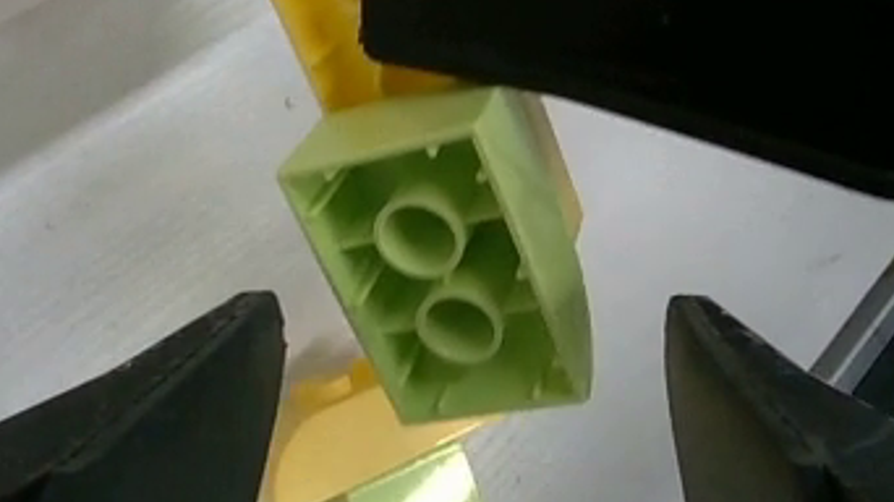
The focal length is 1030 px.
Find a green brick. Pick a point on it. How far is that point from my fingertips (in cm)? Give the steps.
Where the fingertips would meet: pixel (486, 317), depth ≈ 14.9 cm
Green brick: pixel (424, 202), depth ≈ 13.8 cm
Ahead = object depth - fingertip depth = 13.8 - 14.9 = -1.1 cm
Right of the fingertips ≈ -0.8 cm
Down from the fingertips ≈ -1.7 cm
Total distance = sqrt(ahead^2 + right^2 + down^2) = sqrt((-1.1)^2 + (-0.8)^2 + (-1.7)^2) = 2.2 cm
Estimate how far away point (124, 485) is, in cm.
9.2
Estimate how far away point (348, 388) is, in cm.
24.2
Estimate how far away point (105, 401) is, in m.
0.100
